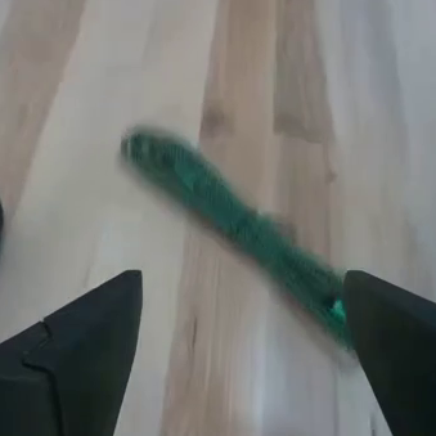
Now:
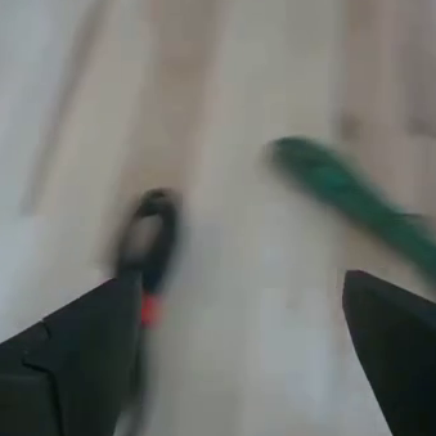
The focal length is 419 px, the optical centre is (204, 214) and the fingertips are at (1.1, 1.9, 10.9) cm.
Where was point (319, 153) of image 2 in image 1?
[175, 147]
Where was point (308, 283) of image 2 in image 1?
[151, 291]
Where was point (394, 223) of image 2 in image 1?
[248, 225]
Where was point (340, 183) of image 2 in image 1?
[194, 180]
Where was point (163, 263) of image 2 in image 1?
out of view
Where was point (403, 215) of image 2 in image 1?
[259, 217]
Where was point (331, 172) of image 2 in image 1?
[185, 169]
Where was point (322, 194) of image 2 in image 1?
[174, 193]
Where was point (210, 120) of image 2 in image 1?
[60, 108]
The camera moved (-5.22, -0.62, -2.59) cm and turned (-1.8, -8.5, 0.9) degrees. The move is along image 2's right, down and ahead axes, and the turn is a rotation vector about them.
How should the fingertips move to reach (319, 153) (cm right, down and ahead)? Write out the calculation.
In image 1: (175, 147)
Lens distortion: small
Corrected for the turn = (175, 147) rotated by (1.8, 8.5, -0.9) degrees = (236, 133)
Shift in x = 236 - 319 = -83 px
Pixels from centre = 236 - 204 = 32 px
Depth = (focal length * move right - pixels from centre * move ahead) / shift = (419 * (-5.22) - 32 * (-2.59)) / (-83) = (-2187.18 - (-82.88)) / (-83) = -2104.3 / (-83) = 25.4 cm
Right of the camera = (x - centre x) * depth / focal length = (319 - 204) * 25.4 / 419 = 7.0 cm
Down from the camera = (y - centre y) * depth / focal length = (153 - 214) * 25.4 / 419 = -3.7 cm
Offset = (right, down, depth) - fingertips = (7.0, -3.7, 25.4) - (1.1, 1.9, 10.9) = (5.9, -5.6, 14.5) cm
Between the fingers? no
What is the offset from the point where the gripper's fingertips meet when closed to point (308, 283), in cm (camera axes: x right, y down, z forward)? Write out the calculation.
In image 1: (151, 291)
Lens distortion: small
Corrected for the turn = (151, 291) rotated by (1.8, 8.5, -0.9) degrees = (215, 277)
Shift in x = 215 - 308 = -93 px
Pixels from centre = 215 - 204 = 11 px
Depth = (focal length * move right - pixels from centre * move ahead) / shift = (419 * (-5.22) - 11 * (-2.59)) / (-93) = (-2187.18 - (-28.49)) / (-93) = -2158.69 / (-93) = 23.2 cm
Right of the camera = (x - centre x) * depth / focal length = (308 - 204) * 23.2 / 419 = 5.8 cm
Down from the camera = (y - centre y) * depth / focal length = (283 - 214) * 23.2 / 419 = 3.8 cm
Offset = (right, down, depth) - fingertips = (5.8, 3.8, 23.2) - (1.1, 1.9, 10.9) = (4.7, 1.9, 12.3) cm
Between the fingers? no
